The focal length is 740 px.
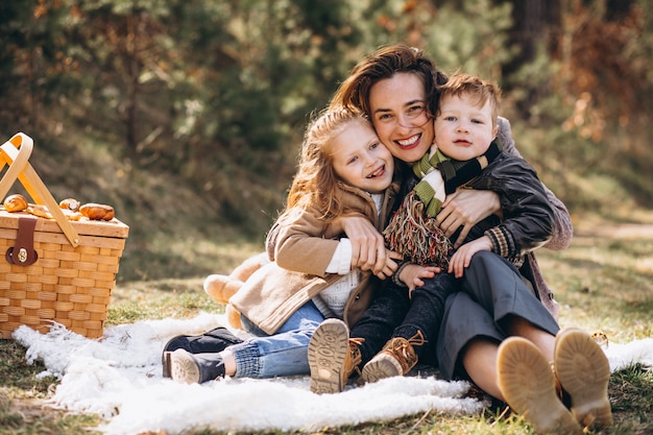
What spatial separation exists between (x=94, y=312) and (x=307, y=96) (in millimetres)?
5527

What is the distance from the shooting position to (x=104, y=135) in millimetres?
7832

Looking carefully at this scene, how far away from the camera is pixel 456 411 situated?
260 centimetres

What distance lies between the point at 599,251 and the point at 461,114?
4709mm

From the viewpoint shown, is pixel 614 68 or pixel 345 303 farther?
pixel 614 68

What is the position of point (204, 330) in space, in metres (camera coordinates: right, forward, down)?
(-0.60, 3.65, 0.56)

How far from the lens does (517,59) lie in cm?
1229

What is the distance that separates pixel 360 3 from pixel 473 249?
6366 millimetres

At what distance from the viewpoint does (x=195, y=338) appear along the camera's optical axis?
121 inches

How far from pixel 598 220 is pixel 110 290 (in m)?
8.49

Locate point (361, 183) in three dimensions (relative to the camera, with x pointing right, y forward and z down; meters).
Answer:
(0.15, 3.22, -0.15)

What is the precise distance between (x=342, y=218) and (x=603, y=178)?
9.61 meters

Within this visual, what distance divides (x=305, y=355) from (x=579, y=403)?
1058mm

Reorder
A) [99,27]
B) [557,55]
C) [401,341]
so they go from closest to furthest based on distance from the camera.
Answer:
[401,341] < [99,27] < [557,55]

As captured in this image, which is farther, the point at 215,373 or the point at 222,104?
the point at 222,104

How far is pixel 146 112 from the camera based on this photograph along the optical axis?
8477 millimetres

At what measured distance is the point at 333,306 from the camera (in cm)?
319

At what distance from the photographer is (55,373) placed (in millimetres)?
2824

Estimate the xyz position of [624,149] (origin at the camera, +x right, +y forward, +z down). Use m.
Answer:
(5.51, 13.62, -1.26)

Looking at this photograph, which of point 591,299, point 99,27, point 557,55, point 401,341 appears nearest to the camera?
point 401,341

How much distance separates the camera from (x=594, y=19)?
1538 cm

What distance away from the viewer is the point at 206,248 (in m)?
6.63

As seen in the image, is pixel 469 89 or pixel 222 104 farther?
pixel 222 104
